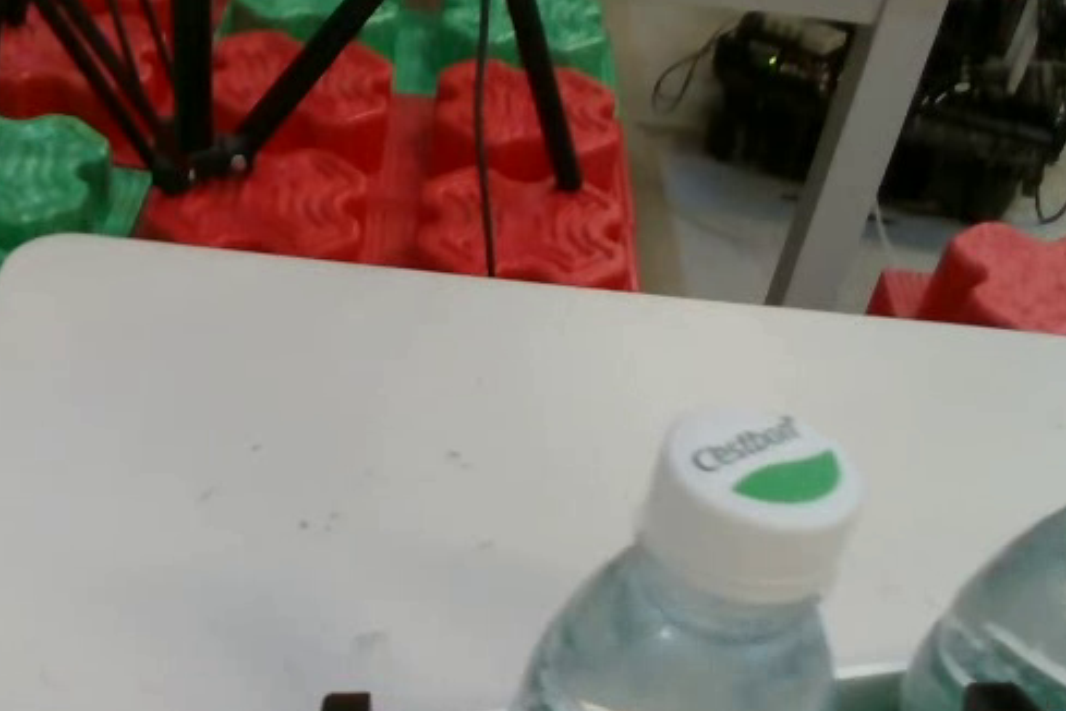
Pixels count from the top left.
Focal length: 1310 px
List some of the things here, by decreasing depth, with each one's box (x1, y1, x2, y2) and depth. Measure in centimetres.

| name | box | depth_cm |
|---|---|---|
| red plastic block | [214, 31, 392, 172] | 81.2 |
| red plastic block | [434, 61, 621, 190] | 80.7 |
| red plastic block | [868, 268, 933, 318] | 79.3 |
| red plastic block | [140, 148, 368, 262] | 73.2 |
| red plastic block | [416, 168, 634, 290] | 73.1 |

